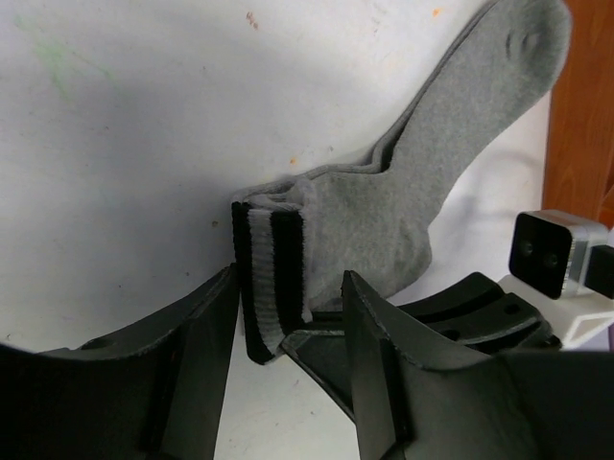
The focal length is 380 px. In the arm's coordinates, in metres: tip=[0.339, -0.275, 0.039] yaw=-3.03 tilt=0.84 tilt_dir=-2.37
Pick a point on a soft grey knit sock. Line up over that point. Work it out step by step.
Soft grey knit sock: at (519, 53)
Where the gripper would land: (289, 276)
Gap right in the image: about 0.182 m
Gap up in the image: about 0.087 m
Image right, in the arm's axes = (cos(yaw), sin(yaw)) = (cos(-3.03), sin(-3.03)) = (-0.994, -0.111)
Image up, in the arm's axes = (-sin(yaw), cos(yaw)) = (0.111, -0.994)
Move = gap right * image right + gap up * image up = 0.182 * (-0.994, -0.111) + 0.087 * (0.111, -0.994) = (-0.171, -0.107) m
Goal = tip + move = (0.339, -0.275) + (-0.171, -0.107) = (0.168, -0.382) m
Length of the move = sqrt((-0.171)^2 + (-0.107)^2) = 0.202 m
Lined up to begin with (within 0.02 m)? 0.202 >= 0.02, so no
